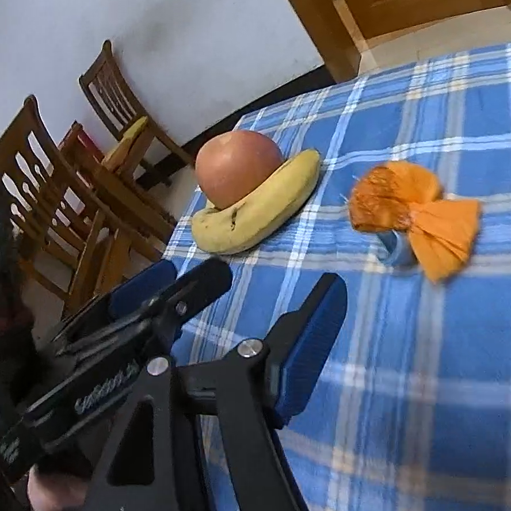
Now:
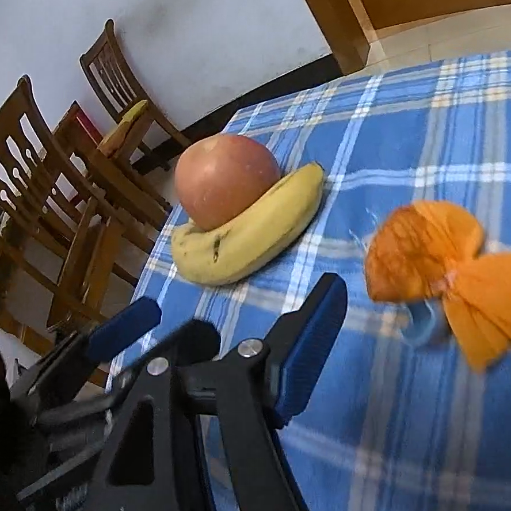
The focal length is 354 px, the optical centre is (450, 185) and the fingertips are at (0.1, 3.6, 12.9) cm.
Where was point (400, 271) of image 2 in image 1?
[374, 207]
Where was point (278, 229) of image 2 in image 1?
[284, 200]
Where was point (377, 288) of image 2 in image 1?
[357, 219]
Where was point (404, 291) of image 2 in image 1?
[376, 221]
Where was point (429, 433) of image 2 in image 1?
[401, 344]
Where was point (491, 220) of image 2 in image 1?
[449, 179]
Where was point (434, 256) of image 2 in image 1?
[400, 199]
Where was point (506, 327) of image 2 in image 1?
[457, 250]
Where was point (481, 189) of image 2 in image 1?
[442, 157]
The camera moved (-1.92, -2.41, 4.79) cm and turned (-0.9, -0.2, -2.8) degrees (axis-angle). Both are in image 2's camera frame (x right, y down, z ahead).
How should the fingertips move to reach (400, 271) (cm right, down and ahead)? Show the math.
Match in image 1: (374, 207)
Lens distortion: small
Without the rotation = (374, 207) rotated by (0.9, 0.2, 2.8) degrees = (375, 198)
Disparity in y = 198 - 271 = -73 px
Pixels from centre = 198 - 185 = 13 px
Depth = (focal length × move down - pixels from centre × move ahead) / disparity = (354 × (-2.41) - 13 × 4.79) / (-73) = (-853.14 - 62.27) / (-73) = -915.41 / (-73) = 12.5 cm
Right of the camera = (x - centre x) × depth / focal length = (400 - 450) × 12.5 / 354 = -1.8 cm
Down from the camera = (y - centre y) × depth / focal length = (271 - 185) × 12.5 / 354 = 3.0 cm
From the fingertips = (right, down, depth) - fingertips = (-1.8, 3.0, 12.5) - (0.1, 3.6, 12.9) = (-1.9, -0.6, -0.4) cm
Between the fingers? yes
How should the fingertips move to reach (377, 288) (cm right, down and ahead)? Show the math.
Match in image 1: (357, 219)
Lens distortion: small
Without the rotation = (357, 219) rotated by (0.9, 0.2, 2.8) degrees = (357, 209)
Disparity in y = 209 - 288 = -79 px
Pixels from centre = 209 - 185 = 24 px
Depth = (focal length × move down - pixels from centre × move ahead) / disparity = (354 × (-2.41) - 24 × 4.79) / (-79) = (-853.14 - 114.96) / (-79) = -968.1 / (-79) = 12.3 cm
Right of the camera ≈ -2.7 cm
Down from the camera ≈ 3.7 cm
From the fingertips = (right, down, depth) - fingertips = (-2.7, 3.7, 12.3) - (0.1, 3.6, 12.9) = (-2.8, 0.1, -0.6) cm
Between the fingers? maybe
